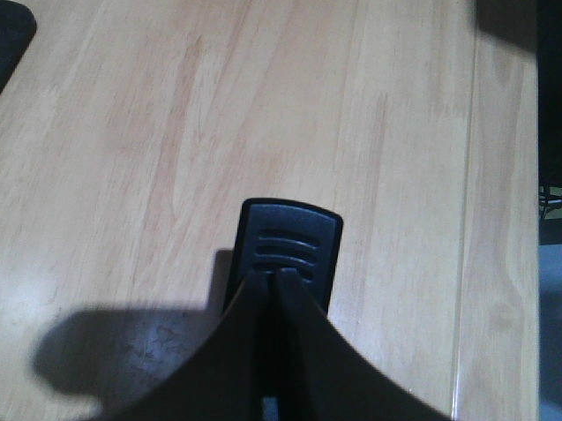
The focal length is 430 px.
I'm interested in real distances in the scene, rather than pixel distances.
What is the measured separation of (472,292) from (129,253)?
17.1 centimetres

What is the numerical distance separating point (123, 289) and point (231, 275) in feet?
0.319

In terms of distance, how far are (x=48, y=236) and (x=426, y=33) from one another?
242 mm

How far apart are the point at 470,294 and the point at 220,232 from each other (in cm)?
12.9

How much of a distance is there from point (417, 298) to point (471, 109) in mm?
113

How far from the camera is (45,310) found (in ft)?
0.655

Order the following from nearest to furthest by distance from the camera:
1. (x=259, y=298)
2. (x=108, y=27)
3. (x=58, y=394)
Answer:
(x=259, y=298)
(x=58, y=394)
(x=108, y=27)

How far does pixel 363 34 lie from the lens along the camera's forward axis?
0.854 feet

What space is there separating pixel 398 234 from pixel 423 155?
0.046 meters

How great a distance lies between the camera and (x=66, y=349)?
196mm

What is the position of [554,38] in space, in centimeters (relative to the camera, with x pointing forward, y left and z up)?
(27.5, -17.2, 10.9)

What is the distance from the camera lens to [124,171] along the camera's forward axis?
0.718 ft

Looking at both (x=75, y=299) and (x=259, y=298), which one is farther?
(x=75, y=299)

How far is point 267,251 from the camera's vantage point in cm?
12.7

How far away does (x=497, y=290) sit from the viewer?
0.730ft

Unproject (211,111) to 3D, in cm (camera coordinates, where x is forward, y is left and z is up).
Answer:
(23.2, 3.8, 5.3)

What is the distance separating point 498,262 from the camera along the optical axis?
0.227 meters

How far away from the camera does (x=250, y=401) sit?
6.3 centimetres

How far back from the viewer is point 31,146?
0.710 ft

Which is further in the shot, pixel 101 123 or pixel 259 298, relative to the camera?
pixel 101 123

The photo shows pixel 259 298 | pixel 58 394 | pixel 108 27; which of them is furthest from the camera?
pixel 108 27

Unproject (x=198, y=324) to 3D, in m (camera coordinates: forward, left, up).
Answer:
(0.204, 0.038, -0.053)

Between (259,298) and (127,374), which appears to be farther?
(127,374)
